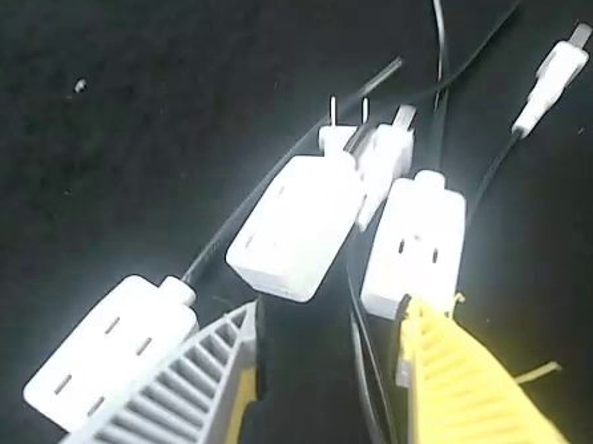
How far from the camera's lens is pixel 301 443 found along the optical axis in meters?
0.20

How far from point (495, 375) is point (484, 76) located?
199mm

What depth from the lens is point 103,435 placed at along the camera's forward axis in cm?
9.1

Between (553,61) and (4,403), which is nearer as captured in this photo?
(4,403)

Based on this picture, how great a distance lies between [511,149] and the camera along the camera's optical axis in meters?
0.25

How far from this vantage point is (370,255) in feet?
0.71

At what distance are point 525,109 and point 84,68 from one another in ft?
0.62

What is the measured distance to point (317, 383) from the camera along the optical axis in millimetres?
205

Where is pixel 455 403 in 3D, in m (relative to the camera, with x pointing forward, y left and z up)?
(0.098, -0.026, -0.030)

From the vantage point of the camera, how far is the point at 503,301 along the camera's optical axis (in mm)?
222

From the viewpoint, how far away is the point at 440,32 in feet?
0.92

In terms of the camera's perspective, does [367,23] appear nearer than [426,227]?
No

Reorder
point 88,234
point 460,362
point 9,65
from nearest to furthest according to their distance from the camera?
1. point 460,362
2. point 88,234
3. point 9,65

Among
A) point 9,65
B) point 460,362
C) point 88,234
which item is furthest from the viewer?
point 9,65

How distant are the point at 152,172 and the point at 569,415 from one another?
0.579 feet

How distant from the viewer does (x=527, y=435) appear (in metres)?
0.09

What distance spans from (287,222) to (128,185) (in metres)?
0.07

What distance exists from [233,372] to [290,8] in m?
0.21

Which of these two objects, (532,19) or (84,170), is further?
(532,19)

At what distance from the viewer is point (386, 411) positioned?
199 mm

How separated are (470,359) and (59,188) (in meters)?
0.18

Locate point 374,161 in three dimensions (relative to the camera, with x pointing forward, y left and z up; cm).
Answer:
(22.0, -2.8, 2.2)

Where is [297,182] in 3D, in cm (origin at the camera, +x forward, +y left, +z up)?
(21.1, 0.0, 1.4)
